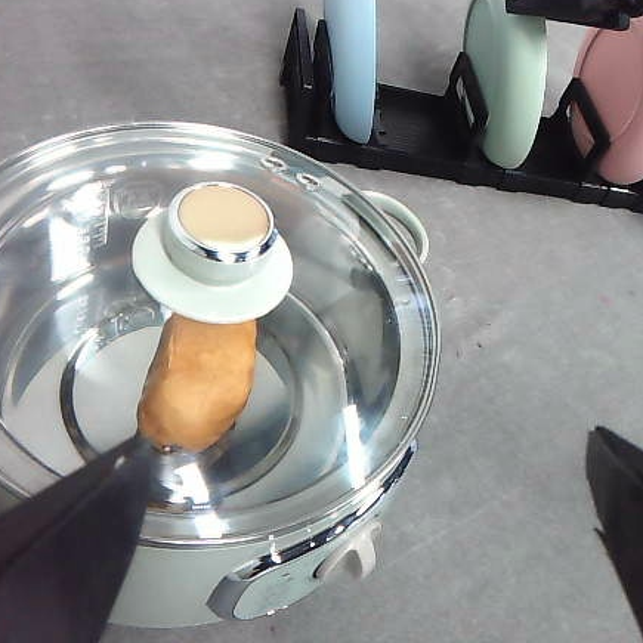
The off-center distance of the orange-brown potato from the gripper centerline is 87 millimeters left.
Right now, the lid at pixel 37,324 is 313 millimeters from the gripper tips.
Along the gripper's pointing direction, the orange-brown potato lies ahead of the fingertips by 199 millimeters.
